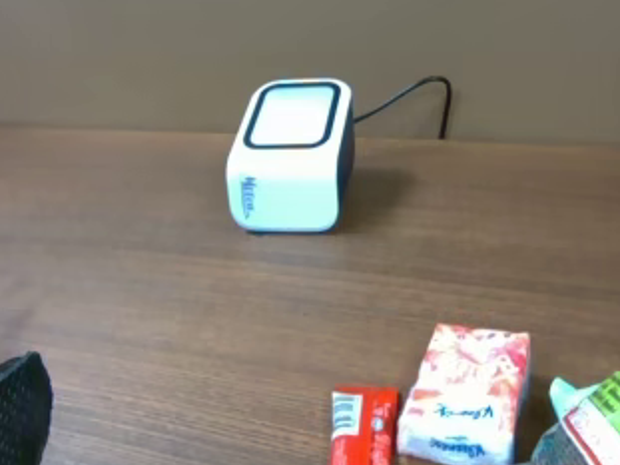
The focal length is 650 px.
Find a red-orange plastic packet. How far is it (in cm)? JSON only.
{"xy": [363, 406], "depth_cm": 32.6}
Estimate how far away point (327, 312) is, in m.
0.41
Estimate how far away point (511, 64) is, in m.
0.59
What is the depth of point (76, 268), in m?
0.49
